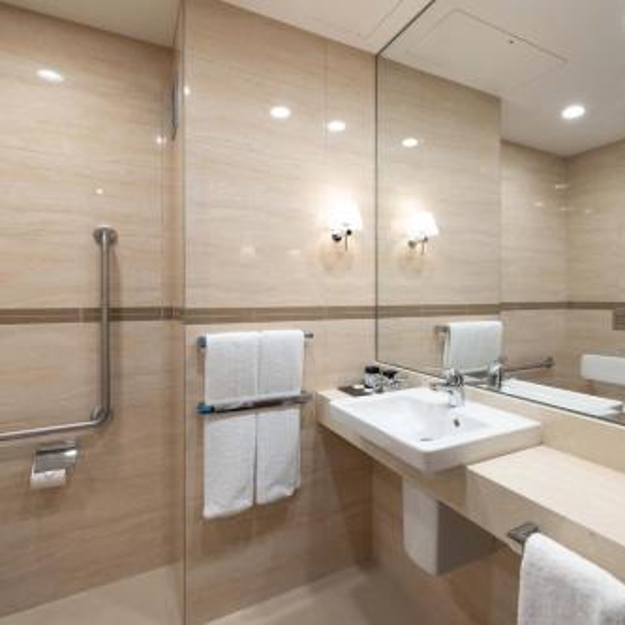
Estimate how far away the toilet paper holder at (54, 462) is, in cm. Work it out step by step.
Endpoints: (31, 462), (76, 462)
Real size ~ 18.6 cm
Size in pixels = 76 - 31 = 45 px
Focal length ~ 400 px
Depth = focal length * real size / size in pixels = 400 * 18.6 / 45 = 165.3 cm
